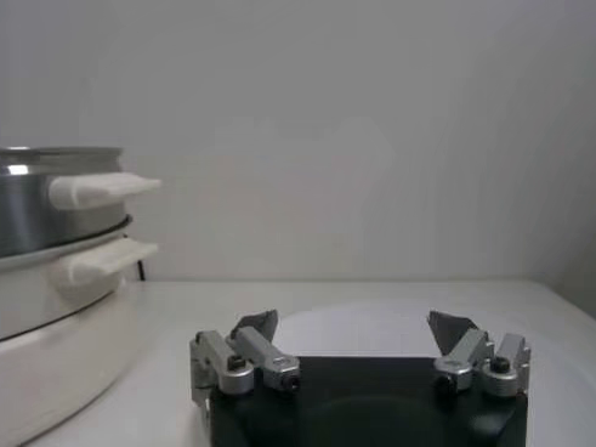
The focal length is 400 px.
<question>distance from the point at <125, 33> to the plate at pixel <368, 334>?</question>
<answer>approximately 570 mm</answer>
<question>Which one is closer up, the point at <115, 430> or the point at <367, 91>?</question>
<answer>the point at <115, 430></answer>
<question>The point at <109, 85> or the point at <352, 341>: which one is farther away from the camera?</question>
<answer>the point at <109, 85></answer>
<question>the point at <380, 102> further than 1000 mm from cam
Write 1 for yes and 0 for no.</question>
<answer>0</answer>
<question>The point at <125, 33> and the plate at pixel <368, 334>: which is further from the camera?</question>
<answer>the point at <125, 33></answer>
